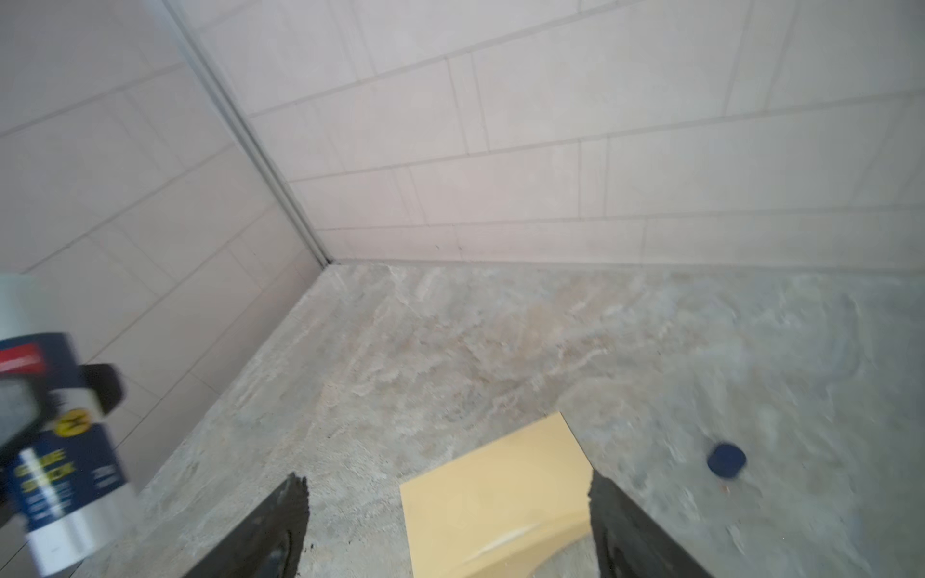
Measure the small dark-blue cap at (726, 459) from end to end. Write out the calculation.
True size ≈ 3.4 cm
Edge pixels: (716, 476), (736, 445)
Size in the image = sqrt((736 - 716)^2 + (476 - 445)^2) = 37 px
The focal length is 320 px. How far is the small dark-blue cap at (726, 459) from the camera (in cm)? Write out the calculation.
Depth = focal length * true size / size in the image = 320 * 3.4 / 37 = 29.4 cm
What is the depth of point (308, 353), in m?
0.628
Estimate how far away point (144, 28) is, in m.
0.548
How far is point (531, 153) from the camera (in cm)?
51.0
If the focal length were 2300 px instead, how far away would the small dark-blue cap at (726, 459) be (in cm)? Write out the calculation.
Depth = focal length * true size / size in the image = 2300 * 3.4 / 37 = 211.4 cm
